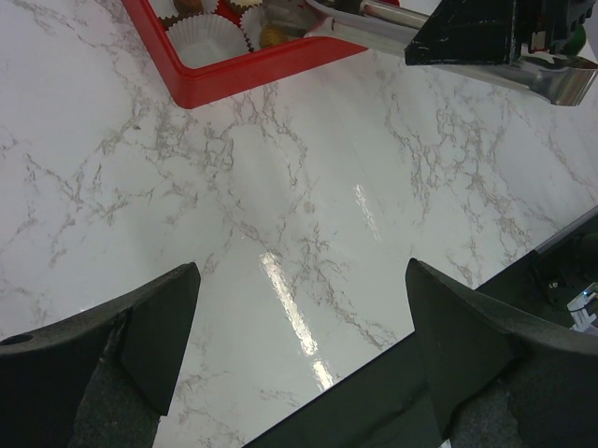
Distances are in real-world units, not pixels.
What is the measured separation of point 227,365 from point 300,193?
17.6 centimetres

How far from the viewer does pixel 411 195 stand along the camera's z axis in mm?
423

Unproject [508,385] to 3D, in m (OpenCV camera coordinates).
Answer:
(0.042, 0.033, 0.075)

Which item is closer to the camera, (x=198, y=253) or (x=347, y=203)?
(x=198, y=253)

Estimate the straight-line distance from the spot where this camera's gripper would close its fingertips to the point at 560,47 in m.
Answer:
0.199

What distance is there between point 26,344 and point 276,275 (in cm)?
28.3

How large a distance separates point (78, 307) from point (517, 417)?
31.3cm

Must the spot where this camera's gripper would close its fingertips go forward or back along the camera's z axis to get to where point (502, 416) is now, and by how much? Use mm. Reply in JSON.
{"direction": "back", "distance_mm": 72}

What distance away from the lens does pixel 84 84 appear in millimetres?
318

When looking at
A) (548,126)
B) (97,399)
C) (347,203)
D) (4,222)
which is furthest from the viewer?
(548,126)

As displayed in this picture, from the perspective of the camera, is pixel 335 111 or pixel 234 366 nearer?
pixel 234 366

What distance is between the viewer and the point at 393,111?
0.434 m

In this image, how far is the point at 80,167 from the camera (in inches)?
12.07

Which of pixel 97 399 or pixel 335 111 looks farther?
pixel 335 111

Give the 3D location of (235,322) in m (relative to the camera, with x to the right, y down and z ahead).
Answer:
(-0.062, 0.088, 0.331)

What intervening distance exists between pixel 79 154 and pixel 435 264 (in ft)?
1.228

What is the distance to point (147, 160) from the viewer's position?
0.327m

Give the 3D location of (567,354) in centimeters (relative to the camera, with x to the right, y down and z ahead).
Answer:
(4.3, 2.1, 5.9)

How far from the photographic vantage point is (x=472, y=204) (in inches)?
17.85

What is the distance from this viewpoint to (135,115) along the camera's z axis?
12.95 inches

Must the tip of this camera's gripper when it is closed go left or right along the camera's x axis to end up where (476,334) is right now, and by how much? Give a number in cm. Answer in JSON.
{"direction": "right", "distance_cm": 4.4}

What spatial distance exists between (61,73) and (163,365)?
314mm

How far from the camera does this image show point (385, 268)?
1.297 feet

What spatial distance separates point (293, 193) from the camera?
37.1 cm

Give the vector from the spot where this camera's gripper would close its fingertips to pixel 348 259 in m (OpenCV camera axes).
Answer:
(0.047, 0.016, 0.232)

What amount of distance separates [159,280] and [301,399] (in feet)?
0.873

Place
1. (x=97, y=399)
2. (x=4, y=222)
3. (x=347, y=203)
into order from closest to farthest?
(x=97, y=399) < (x=4, y=222) < (x=347, y=203)
